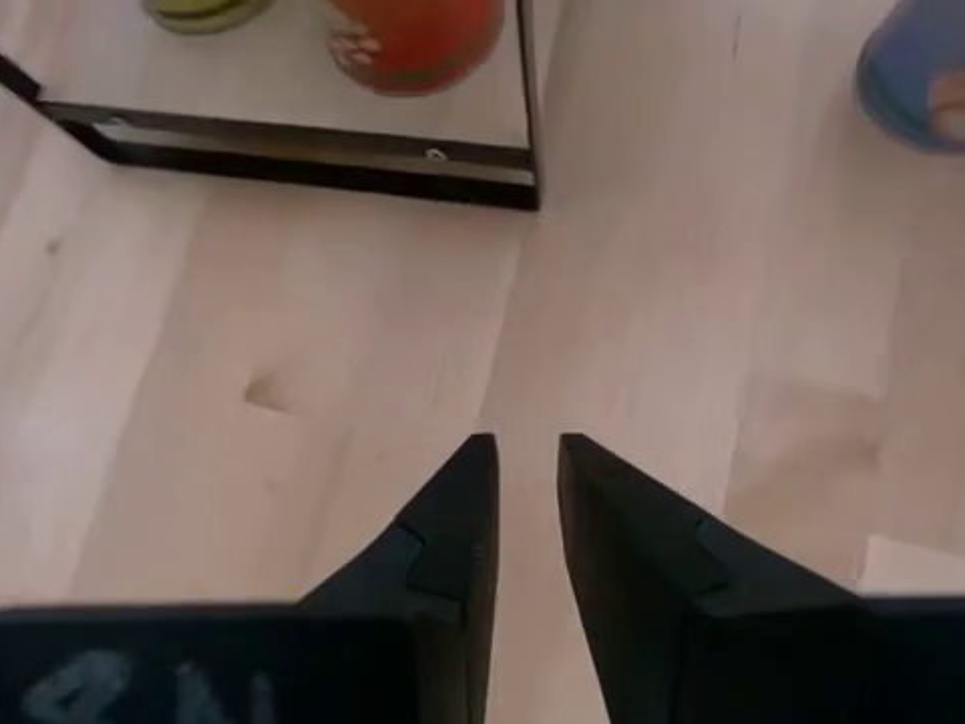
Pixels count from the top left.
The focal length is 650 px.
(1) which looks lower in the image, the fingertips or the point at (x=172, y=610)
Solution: In the image, the point at (x=172, y=610) appears lower than the fingertips.
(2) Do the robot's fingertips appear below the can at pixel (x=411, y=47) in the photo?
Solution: Yes.
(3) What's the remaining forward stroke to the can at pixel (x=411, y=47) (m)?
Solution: Around 0.136 m to go.
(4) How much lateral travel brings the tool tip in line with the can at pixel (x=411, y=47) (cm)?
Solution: Best guess: 3.0 cm left.
